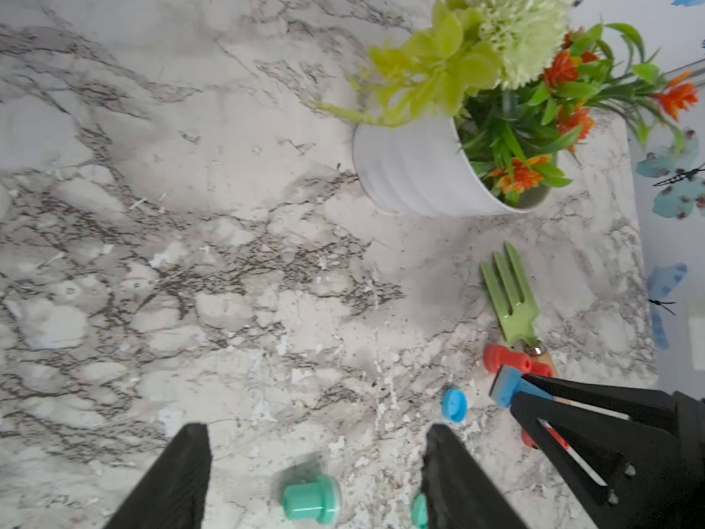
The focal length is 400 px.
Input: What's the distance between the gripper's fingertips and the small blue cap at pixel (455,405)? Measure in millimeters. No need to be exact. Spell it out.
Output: Three hundred nineteen millimetres.
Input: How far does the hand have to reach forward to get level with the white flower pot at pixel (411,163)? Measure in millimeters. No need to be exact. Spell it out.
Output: One hundred ninety-three millimetres.
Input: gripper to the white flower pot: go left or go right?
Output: Right.
